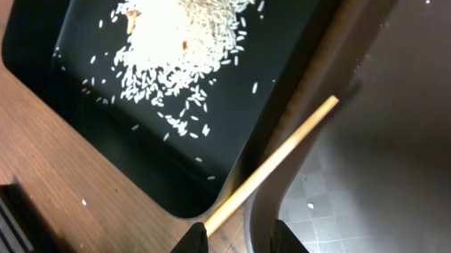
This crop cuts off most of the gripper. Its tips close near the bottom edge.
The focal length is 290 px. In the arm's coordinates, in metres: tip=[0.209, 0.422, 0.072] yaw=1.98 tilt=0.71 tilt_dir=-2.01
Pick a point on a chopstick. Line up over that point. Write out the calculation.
Chopstick: pixel (265, 169)
Going straight down, the gripper lands at: (300, 214)
Offset right in the image ≈ -0.012 m
Offset up in the image ≈ 0.025 m
Image right, in the arm's axes = (cos(yaw), sin(yaw)) = (cos(1.98), sin(1.98)) = (-0.398, 0.917)
Image up, in the arm's axes = (-sin(yaw), cos(yaw)) = (-0.917, -0.398)
Move = offset right × image right + offset up × image up = -0.012 × (-0.398, 0.917) + 0.025 × (-0.917, -0.398) = (-0.018, -0.021) m
New position = tip + move = (0.209, 0.422) + (-0.018, -0.021) = (0.191, 0.401) m
Distance to move = √((-0.018)² + (-0.021)²) = 0.028 m
Already lined up (within 0.02 m)? 0.028 ≥ 0.02, so no
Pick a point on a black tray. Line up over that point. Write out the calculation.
Black tray: pixel (52, 27)
Going straight down, the gripper lands at: (300, 214)
Offset right in the image ≈ -0.243 m
Offset up in the image ≈ 0.162 m
Image right, in the arm's axes = (cos(yaw), sin(yaw)) = (cos(1.98), sin(1.98)) = (-0.398, 0.917)
Image up, in the arm's axes = (-sin(yaw), cos(yaw)) = (-0.917, -0.398)
Move = offset right × image right + offset up × image up = -0.243 × (-0.398, 0.917) + 0.162 × (-0.917, -0.398) = (-0.052, -0.287) m
New position = tip + move = (0.209, 0.422) + (-0.052, -0.287) = (0.157, 0.135) m
Distance to move = √((-0.052)² + (-0.287)²) = 0.292 m
Already lined up (within 0.02 m)? 0.292 ≥ 0.02, so no
